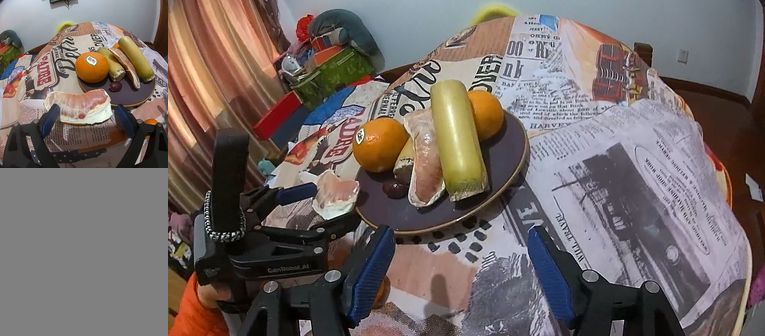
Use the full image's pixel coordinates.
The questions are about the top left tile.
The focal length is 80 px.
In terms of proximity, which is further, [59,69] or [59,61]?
[59,61]

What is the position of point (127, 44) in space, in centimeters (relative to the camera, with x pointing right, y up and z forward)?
(9.3, 8.5, 13.8)

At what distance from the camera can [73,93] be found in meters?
0.153

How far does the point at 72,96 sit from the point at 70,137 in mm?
70

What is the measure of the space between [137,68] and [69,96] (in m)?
0.149

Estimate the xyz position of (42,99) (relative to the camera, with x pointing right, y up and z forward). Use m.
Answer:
(-0.085, -0.031, 0.145)

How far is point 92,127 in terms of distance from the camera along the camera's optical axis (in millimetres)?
114

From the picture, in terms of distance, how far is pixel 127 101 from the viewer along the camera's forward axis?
12.0cm

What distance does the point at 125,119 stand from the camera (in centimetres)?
7.4

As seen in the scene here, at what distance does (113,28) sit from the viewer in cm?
41.0

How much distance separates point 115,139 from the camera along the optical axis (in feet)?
0.315

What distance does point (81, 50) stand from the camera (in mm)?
281

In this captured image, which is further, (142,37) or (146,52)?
(142,37)

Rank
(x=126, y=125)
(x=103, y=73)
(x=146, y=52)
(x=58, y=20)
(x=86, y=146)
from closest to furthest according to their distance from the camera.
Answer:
(x=126, y=125) → (x=86, y=146) → (x=103, y=73) → (x=146, y=52) → (x=58, y=20)

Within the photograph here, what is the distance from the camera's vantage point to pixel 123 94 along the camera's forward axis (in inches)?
5.48

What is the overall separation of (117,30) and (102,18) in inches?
37.04

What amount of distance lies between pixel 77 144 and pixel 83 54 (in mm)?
155
